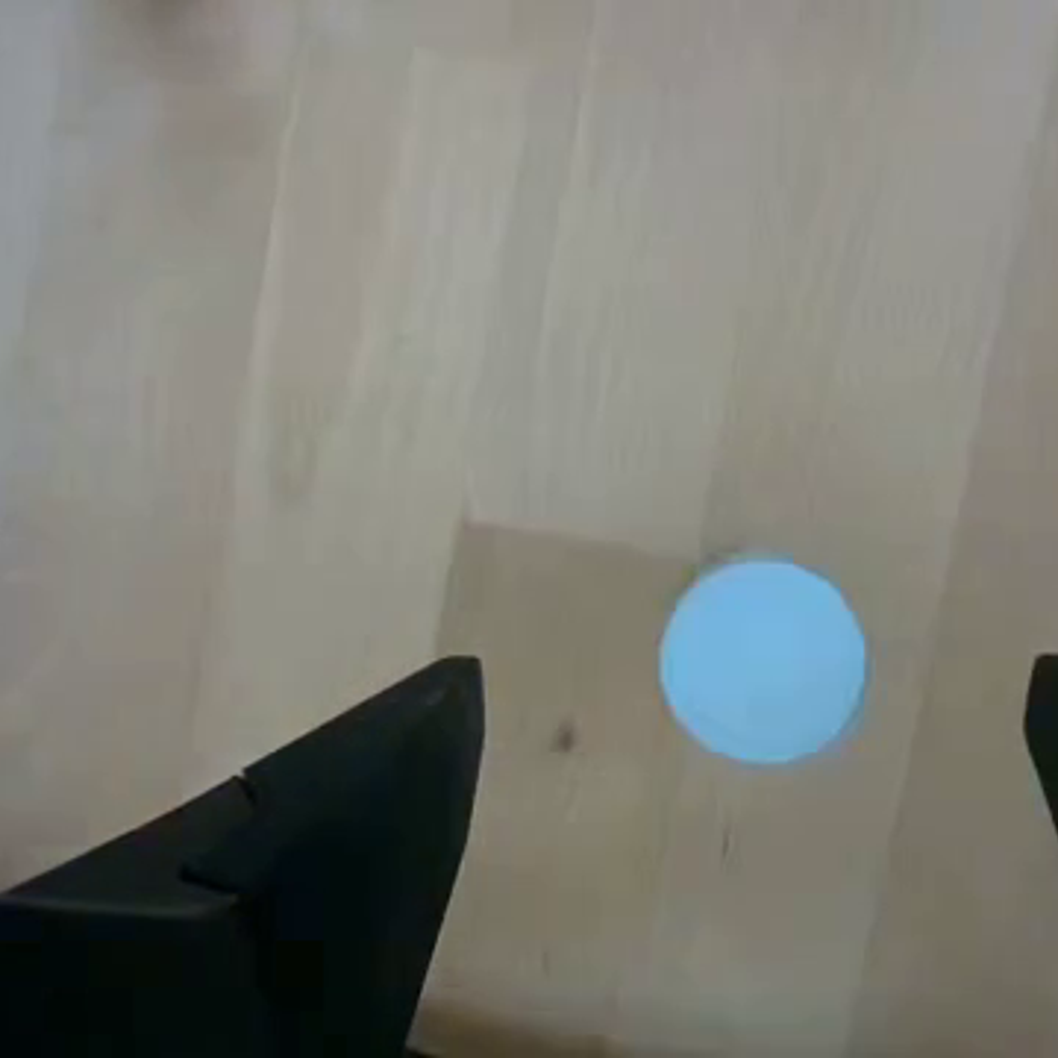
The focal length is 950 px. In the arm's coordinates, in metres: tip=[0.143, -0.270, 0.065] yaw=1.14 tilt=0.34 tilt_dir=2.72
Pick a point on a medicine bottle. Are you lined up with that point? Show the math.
Medicine bottle: pixel (762, 653)
Spot straight below the gripper: (742, 687)
Gap right in the image ~ 0.002 m
Gap up in the image ~ 0.004 m
Image right, in the arm's axes = (cos(yaw), sin(yaw)) = (cos(1.14), sin(1.14)) = (0.418, 0.909)
Image up, in the arm's axes = (-sin(yaw), cos(yaw)) = (-0.909, 0.418)
Move = gap right * image right + gap up * image up = 0.002 * (0.418, 0.909) + 0.004 * (-0.909, 0.418) = (-0.003, 0.003) m
New position = tip + move = (0.143, -0.270) + (-0.003, 0.003) = (0.140, -0.267) m
Distance to move = sqrt((-0.003)**2 + 0.003**2) = 0.004 m
Lined up (within 0.02 m)? 0.004 < 0.02, so yes
